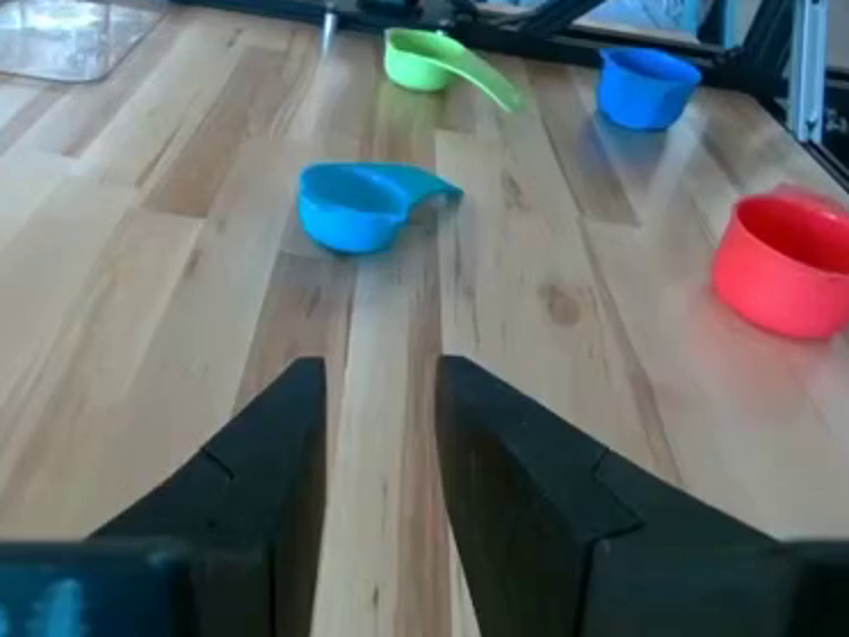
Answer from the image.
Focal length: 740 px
Is 'go right' good advice for getting the gripper to the red cup, judging by the camera view? Format: JSON
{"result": "yes"}
If you kept only the pixel columns with index above width / 2, would the red cup still be visible? Format: JSON
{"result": "yes"}
